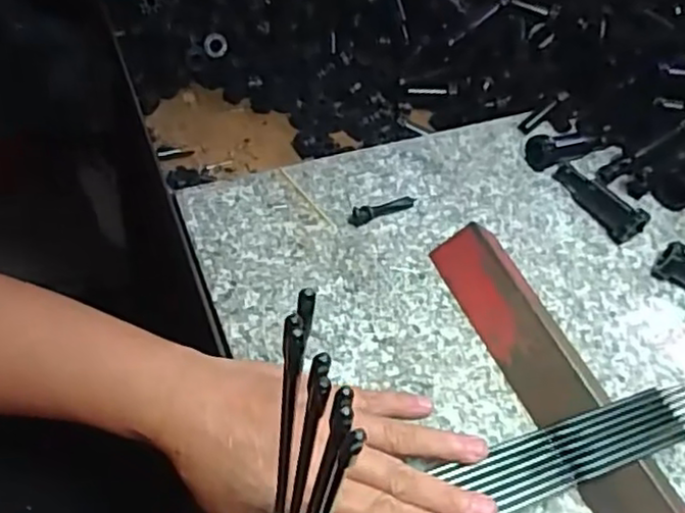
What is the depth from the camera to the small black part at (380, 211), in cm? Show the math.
Opposite edges: (347, 222), (414, 198)
Real span across the view ≈ 4.8 cm
Span in the image = √((414 − 347)² + (222 − 198)²) = 71 px
Focal length ≈ 690 px
Distance from the camera = focal length × real span ÷ span in the image = 690 × 4.8 ÷ 71 = 46.6 cm
